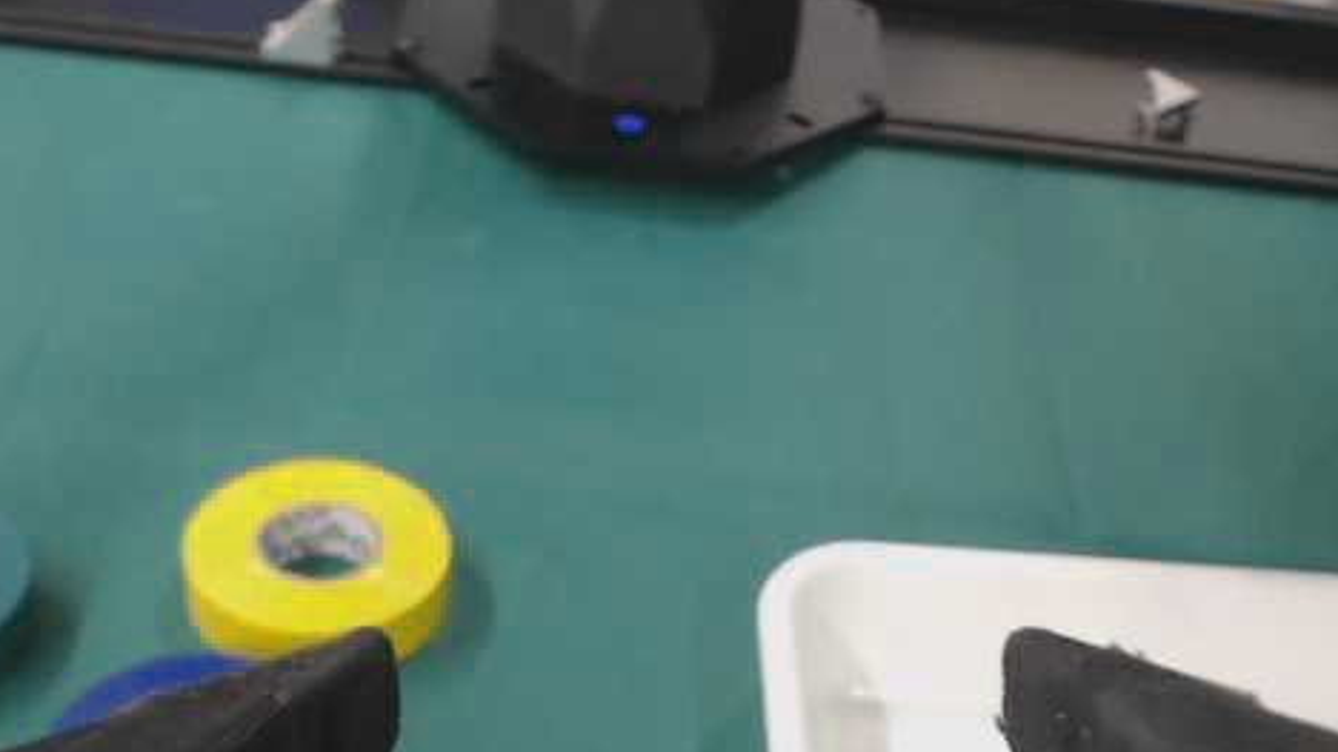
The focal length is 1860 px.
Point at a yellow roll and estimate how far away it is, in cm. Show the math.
Pixel: (313, 550)
Edge pixels: (184, 555), (449, 560)
Apparent span = sqrt((449 - 184)^2 + (560 - 555)^2) = 265 px
True span ≈ 7.1 cm
Depth = focal length * true span / apparent span = 1860 * 7.1 / 265 = 49.8 cm
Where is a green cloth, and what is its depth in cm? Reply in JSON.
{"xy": [167, 278], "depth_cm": 63.4}
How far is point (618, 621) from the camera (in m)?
0.531
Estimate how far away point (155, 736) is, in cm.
11.8
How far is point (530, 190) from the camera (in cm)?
70.5
